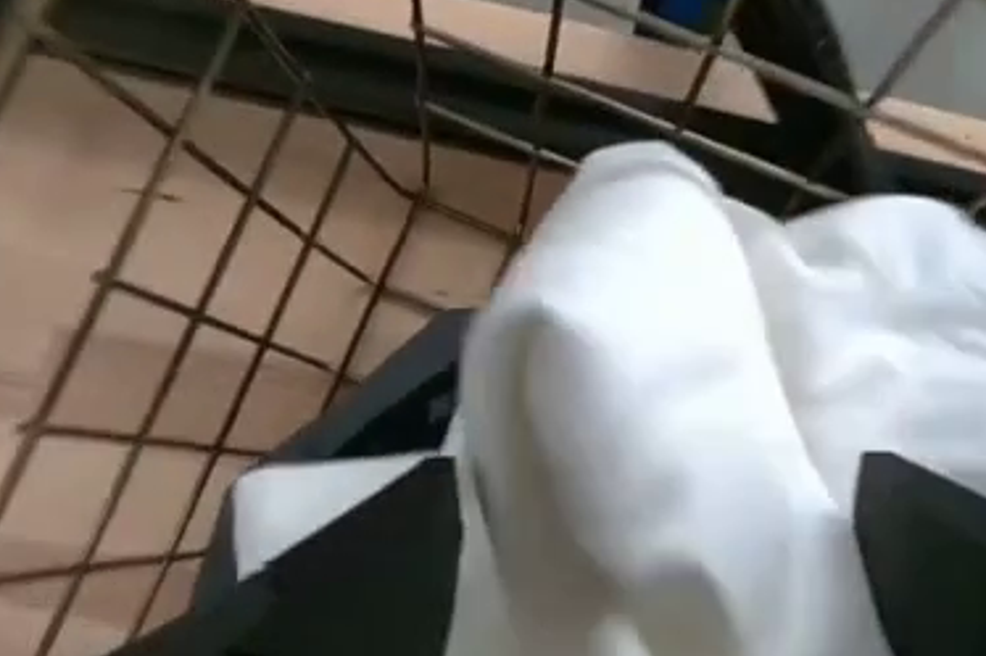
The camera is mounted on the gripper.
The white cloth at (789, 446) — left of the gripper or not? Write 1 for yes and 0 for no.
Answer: 0
